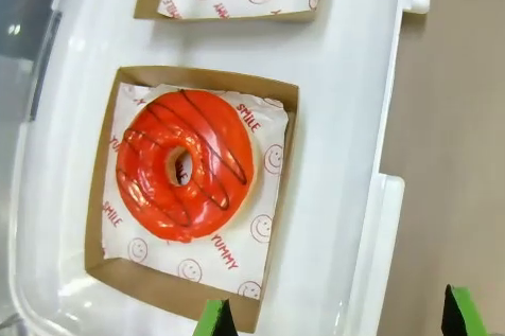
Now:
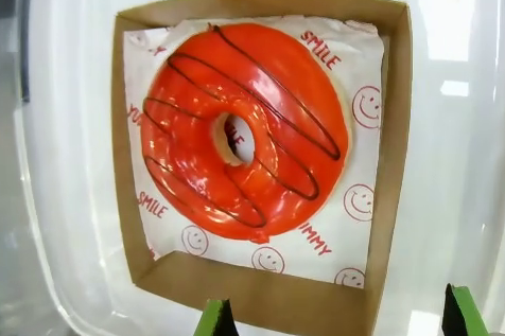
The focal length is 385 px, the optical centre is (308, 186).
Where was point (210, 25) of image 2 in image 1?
[178, 89]
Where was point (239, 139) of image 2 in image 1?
[184, 175]
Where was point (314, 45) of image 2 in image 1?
[245, 114]
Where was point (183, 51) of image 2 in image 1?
[157, 101]
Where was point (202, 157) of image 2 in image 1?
[156, 173]
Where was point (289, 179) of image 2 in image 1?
[210, 192]
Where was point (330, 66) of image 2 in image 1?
[253, 129]
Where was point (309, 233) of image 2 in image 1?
[223, 251]
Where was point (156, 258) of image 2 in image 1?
[106, 257]
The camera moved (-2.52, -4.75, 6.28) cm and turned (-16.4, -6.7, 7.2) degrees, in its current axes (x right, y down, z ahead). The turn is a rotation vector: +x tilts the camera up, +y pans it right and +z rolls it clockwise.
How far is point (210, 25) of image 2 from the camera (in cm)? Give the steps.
In image 1: (178, 89)
Lens distortion: too large to triangulate
Depth ~ 15.1 cm
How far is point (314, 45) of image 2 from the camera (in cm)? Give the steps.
In image 1: (245, 114)
Lens distortion: too large to triangulate
Depth ~ 14.7 cm
